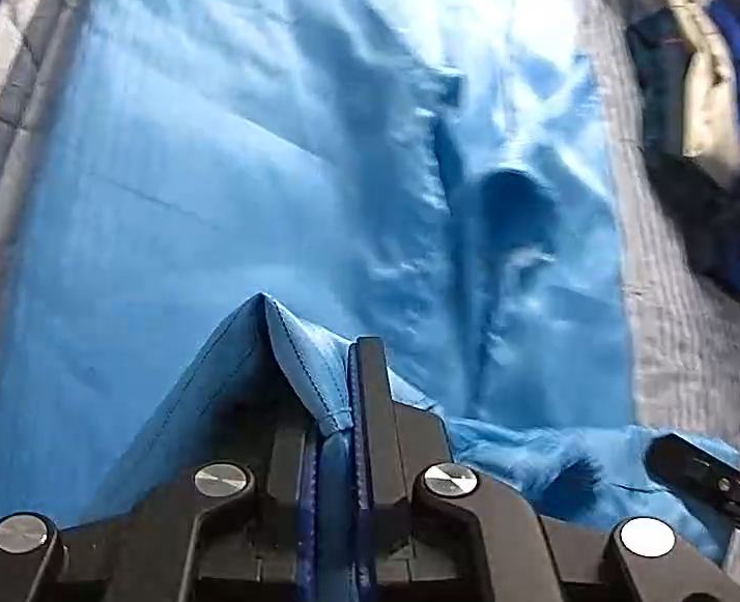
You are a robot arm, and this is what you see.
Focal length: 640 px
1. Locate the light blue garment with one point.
(287, 78)
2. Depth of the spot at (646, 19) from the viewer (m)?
0.587 meters
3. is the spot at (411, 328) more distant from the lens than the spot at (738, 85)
Nope
